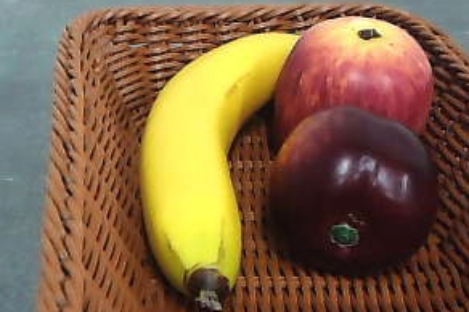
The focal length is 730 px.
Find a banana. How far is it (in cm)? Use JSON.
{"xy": [195, 161], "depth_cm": 29.0}
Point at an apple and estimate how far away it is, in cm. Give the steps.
Position in the image: (355, 74)
Opposite edges: (278, 81), (432, 71)
Apparent size = sqrt((432 - 278)^2 + (81 - 71)^2) = 154 px
True size: about 6.7 cm
Depth = focal length * true size / apparent size = 730 * 6.7 / 154 = 31.8 cm
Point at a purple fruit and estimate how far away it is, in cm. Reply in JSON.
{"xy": [352, 190], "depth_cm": 26.7}
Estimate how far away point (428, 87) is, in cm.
32.3
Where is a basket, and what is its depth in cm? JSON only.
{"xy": [85, 270], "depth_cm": 22.4}
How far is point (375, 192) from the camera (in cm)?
26.6
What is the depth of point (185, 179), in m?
0.281
